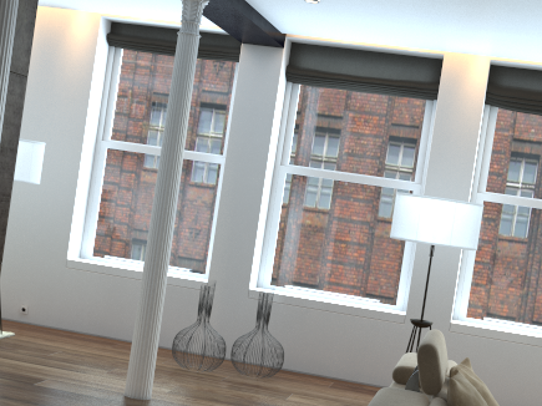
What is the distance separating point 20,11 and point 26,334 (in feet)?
15.8

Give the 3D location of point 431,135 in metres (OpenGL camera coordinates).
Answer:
(1.46, 0.62, -10.11)

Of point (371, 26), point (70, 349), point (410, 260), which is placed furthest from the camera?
point (410, 260)

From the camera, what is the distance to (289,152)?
10402mm

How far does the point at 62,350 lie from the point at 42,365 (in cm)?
81

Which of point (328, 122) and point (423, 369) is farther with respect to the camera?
point (328, 122)

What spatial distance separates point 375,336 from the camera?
32.3ft

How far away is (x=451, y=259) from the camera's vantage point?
973 centimetres

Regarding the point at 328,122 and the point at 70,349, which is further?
the point at 328,122

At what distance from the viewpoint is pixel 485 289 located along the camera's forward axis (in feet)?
32.8

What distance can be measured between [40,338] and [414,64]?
4.18m

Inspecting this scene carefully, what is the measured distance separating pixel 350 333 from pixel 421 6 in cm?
338

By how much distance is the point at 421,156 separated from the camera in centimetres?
1016

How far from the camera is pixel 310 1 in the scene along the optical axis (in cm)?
804

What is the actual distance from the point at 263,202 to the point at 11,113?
4621 millimetres

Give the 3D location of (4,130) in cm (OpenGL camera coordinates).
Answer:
(-137, 38, -567)

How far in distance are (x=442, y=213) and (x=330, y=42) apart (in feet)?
7.50

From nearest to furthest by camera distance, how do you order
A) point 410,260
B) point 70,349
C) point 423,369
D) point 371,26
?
1. point 423,369
2. point 371,26
3. point 70,349
4. point 410,260

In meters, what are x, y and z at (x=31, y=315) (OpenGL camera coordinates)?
(-2.29, -1.08, -10.50)

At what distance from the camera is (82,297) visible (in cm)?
1041

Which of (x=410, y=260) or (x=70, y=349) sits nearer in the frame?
(x=70, y=349)

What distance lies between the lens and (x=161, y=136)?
1067 cm

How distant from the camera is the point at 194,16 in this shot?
25.5 feet
